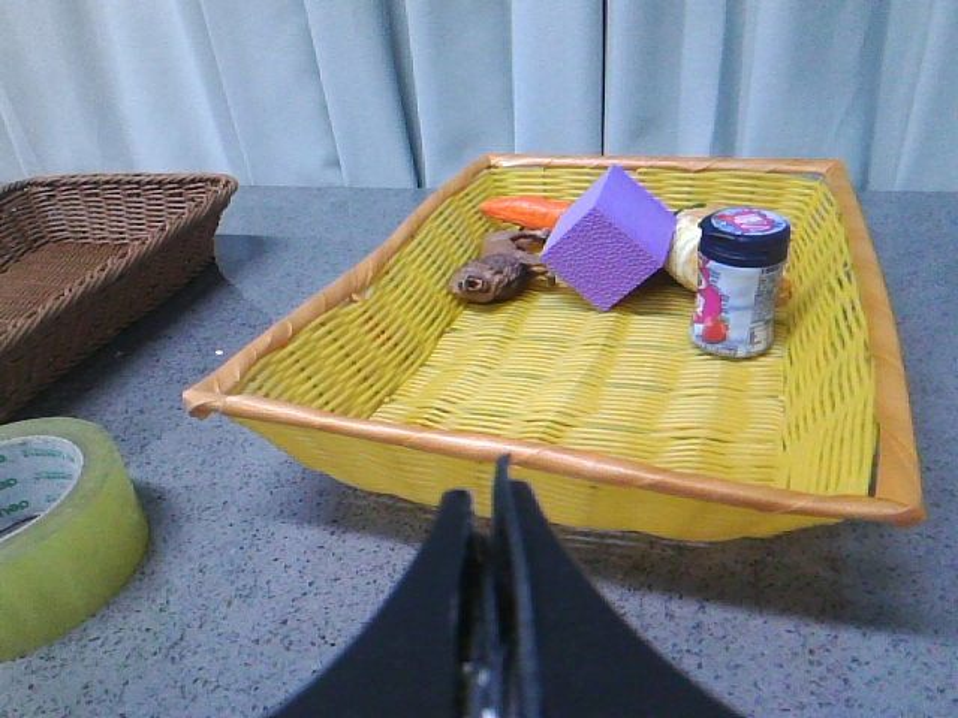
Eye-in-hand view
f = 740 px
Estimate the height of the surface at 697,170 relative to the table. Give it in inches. 2.6
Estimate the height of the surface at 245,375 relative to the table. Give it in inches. 2.9
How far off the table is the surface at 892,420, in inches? 2.8
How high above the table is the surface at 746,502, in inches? 2.8
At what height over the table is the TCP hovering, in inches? 6.7
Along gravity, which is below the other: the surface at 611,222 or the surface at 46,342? surface at 46,342
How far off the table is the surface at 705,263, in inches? 2.6
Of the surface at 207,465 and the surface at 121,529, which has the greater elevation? surface at 121,529
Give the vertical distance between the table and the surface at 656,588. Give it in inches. 0.0
